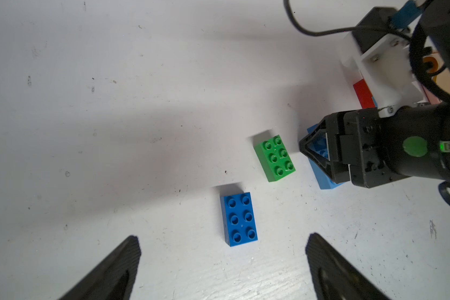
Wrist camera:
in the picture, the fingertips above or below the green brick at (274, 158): below
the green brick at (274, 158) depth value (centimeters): 23
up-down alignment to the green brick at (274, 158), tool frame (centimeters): down 3
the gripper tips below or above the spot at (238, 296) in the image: above
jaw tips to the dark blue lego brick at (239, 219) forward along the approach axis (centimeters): 8
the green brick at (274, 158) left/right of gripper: right
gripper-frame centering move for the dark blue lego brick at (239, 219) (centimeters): right 2 / down 7
